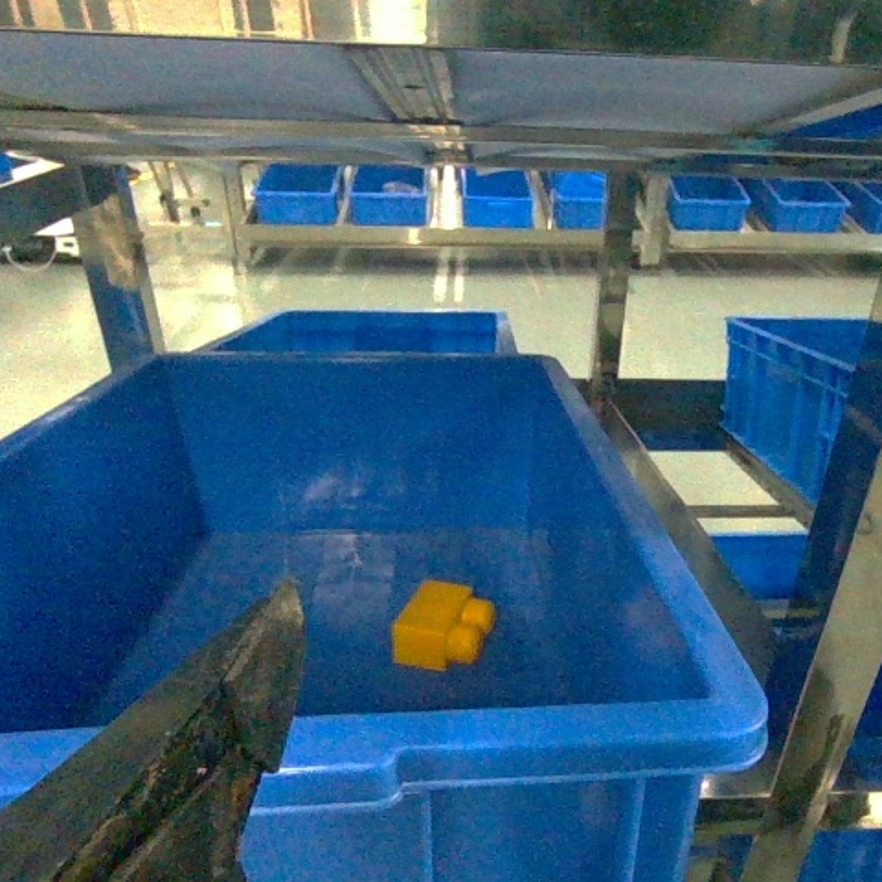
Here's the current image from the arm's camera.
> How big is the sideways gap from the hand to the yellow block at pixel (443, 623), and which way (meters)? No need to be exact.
0.07 meters left
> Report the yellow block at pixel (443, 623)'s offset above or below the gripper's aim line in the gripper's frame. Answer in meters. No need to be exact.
0.29 meters down
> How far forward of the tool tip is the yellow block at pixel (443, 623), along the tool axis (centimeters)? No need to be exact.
30 centimeters
